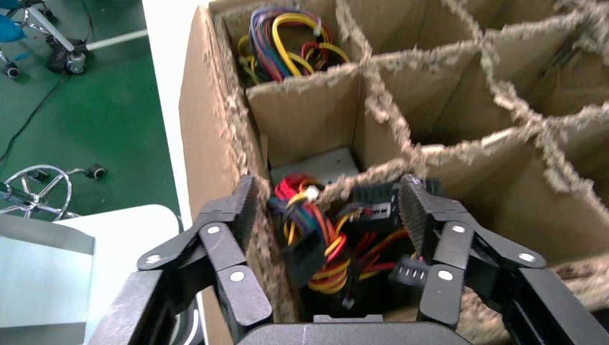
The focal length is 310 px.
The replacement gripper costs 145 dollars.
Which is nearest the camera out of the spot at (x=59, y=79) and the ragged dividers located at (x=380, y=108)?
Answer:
the ragged dividers located at (x=380, y=108)
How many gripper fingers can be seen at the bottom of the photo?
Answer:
Two fingers
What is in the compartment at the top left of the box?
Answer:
It is a bundle of colorful wires.
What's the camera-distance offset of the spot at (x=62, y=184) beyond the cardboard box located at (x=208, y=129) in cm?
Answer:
107 centimetres
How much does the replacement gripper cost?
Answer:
The replacement gripper costs 145 dollars.
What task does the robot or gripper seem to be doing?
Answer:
Picking up or placing cabled parts
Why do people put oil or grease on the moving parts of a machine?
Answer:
Oil or grease reduces friction and wear between the parts.
